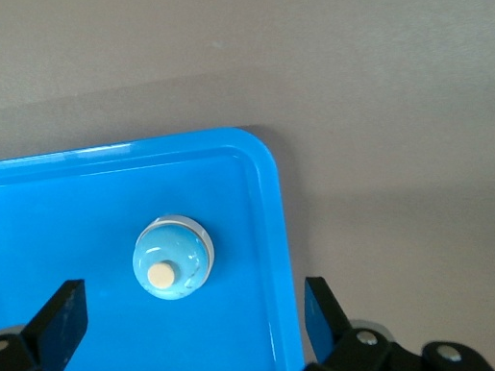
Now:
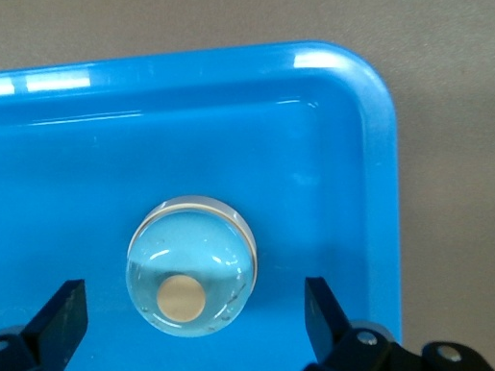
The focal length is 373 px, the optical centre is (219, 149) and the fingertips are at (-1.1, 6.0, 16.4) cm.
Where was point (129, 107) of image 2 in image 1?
[135, 163]
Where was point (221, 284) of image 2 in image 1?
[184, 267]
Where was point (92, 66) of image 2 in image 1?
[110, 146]
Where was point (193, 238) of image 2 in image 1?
[169, 241]
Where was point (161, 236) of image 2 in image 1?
[151, 240]
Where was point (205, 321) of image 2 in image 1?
[176, 289]
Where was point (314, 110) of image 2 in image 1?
[239, 161]
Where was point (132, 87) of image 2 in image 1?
[134, 156]
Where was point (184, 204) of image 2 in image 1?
[167, 220]
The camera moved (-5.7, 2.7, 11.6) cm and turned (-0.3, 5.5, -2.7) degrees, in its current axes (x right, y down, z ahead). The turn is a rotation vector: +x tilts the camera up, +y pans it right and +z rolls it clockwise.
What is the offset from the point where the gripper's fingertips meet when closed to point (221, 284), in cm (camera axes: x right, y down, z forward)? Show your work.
Match in image 1: (184, 267)
Lens distortion: small
Without the rotation = (184, 267) rotated by (0.3, -5.5, 2.7) degrees = (142, 264)
Disparity in x = 142 - 221 = -79 px
Pixels from centre = 142 - 219 = -77 px
Depth = (focal length * move right - pixels from centre * move ahead) / disparity = (373 * (-5.7) - (-77) * 11.6) / (-79) = (-2126.1 - (-893.2)) / (-79) = -1232.9 / (-79) = 15.6 cm
Right of the camera = (x - centre x) * depth / focal length = (221 - 219) * 15.6 / 373 = 0.1 cm
Down from the camera = (y - centre y) * depth / focal length = (284 - 149) * 15.6 / 373 = 5.6 cm
From the fingertips = (right, down, depth) - fingertips = (0.1, 5.6, 15.6) - (-1.1, 6.0, 16.4) = (1.2, -0.4, -0.8) cm
If I closed now, would that point be between the fingertips? yes
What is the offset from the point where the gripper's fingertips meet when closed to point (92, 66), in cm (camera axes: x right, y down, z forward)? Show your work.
Match in image 1: (110, 146)
Lens distortion: small
Without the rotation = (110, 146) rotated by (0.3, -5.5, 2.7) degrees = (70, 138)
Disparity in y = 138 - 66 = 72 px
Pixels from centre = 138 - 149 = -11 px
Depth = (focal length * move down - pixels from centre * move ahead) / disparity = (373 * 2.7 - (-11) * 11.6) / 72 = (1007.1 - (-127.6)) / 72 = 1134.7 / 72 = 15.8 cm
Right of the camera = (x - centre x) * depth / focal length = (92 - 219) * 15.8 / 373 = -5.4 cm
Down from the camera = (y - centre y) * depth / focal length = (66 - 149) * 15.8 / 373 = -3.5 cm
From the fingertips = (right, down, depth) - fingertips = (-5.4, -3.5, 15.8) - (-1.1, 6.0, 16.4) = (-4.3, -9.5, -0.6) cm
If I closed now, would that point be between the fingertips? no
